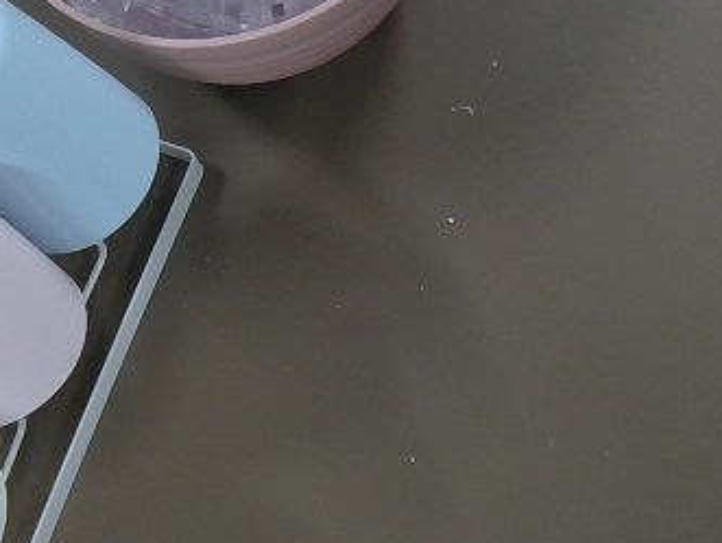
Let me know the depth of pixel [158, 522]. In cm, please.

I'd estimate 43.7 centimeters.

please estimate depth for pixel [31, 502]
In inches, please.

About 17.6 inches.

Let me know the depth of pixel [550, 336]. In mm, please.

Roughly 438 millimeters.

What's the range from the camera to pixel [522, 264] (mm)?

I'd say 450 millimeters.

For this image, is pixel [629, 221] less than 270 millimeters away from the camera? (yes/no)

No

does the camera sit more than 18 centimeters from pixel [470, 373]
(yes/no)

Yes

